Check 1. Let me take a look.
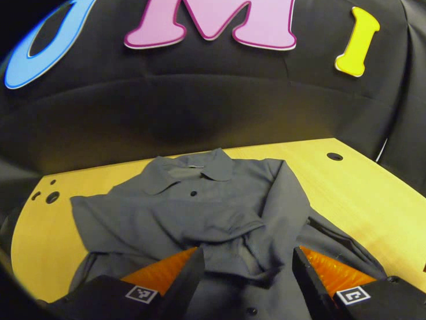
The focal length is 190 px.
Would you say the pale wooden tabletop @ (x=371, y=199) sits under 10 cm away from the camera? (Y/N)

N

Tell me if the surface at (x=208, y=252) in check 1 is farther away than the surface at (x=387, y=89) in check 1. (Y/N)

N

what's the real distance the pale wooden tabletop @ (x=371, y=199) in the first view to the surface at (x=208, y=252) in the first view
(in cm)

37.4 cm

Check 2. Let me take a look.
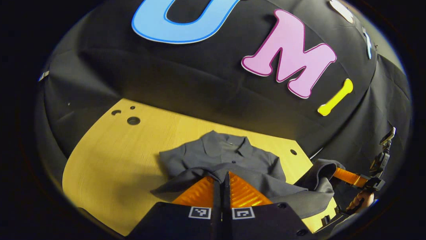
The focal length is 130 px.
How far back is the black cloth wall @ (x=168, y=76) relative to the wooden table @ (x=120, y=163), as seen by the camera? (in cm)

11.4 cm

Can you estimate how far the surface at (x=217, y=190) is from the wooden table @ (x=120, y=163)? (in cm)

32.3 cm

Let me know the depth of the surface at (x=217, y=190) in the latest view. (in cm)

9.9 cm

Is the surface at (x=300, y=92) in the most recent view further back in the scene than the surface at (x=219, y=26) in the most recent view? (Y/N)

Y

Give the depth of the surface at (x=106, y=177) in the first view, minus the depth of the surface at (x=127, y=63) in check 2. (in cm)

12.7 cm

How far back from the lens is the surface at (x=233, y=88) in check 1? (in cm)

39.8 cm

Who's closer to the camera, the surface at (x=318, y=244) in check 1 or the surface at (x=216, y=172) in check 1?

The surface at (x=318, y=244) in check 1

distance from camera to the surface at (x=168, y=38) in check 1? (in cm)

28.2 cm

